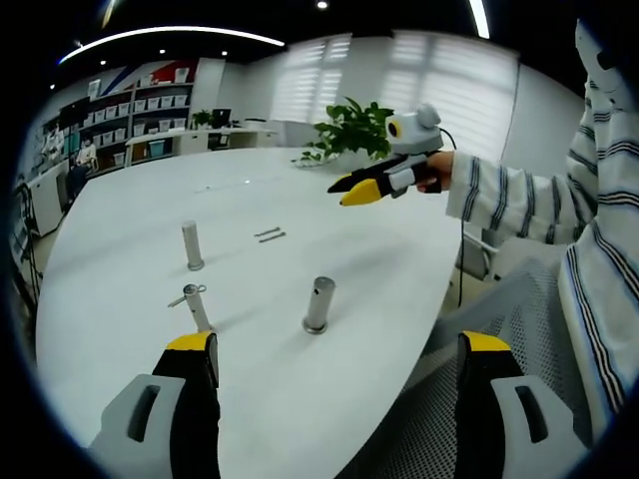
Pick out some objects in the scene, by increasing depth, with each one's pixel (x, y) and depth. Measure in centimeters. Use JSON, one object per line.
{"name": "green potted plant", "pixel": [353, 135], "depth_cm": 83.0}
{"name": "white window blind", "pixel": [311, 78], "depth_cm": 272.6}
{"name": "black computer monitor", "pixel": [221, 117], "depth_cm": 274.7}

